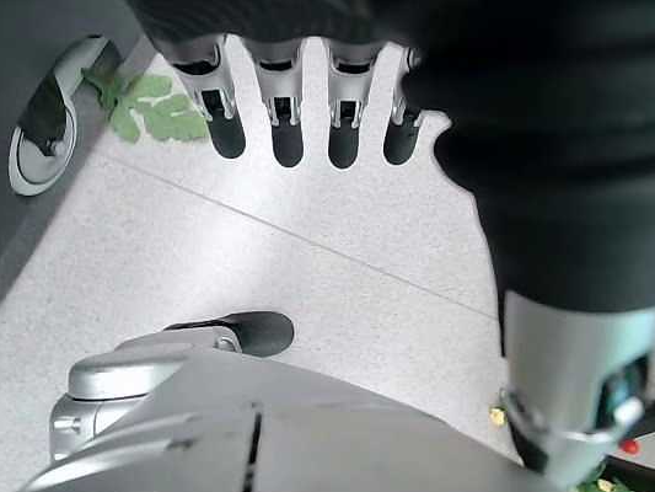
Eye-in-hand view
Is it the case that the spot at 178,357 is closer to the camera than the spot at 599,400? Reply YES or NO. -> NO
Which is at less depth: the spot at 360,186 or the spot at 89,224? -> It's the spot at 89,224.
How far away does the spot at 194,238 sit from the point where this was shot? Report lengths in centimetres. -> The depth is 62.4 centimeters.
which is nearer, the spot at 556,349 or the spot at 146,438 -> It's the spot at 556,349.
